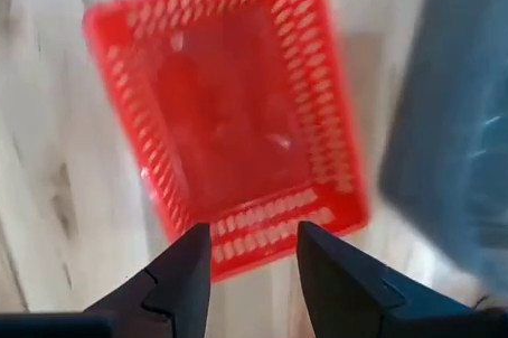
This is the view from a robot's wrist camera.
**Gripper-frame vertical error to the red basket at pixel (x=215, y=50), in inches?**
Up 1.9 inches

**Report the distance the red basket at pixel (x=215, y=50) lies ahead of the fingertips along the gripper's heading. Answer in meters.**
Approx. 0.144 meters

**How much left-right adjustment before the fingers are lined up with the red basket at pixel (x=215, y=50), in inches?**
Left 0.6 inches

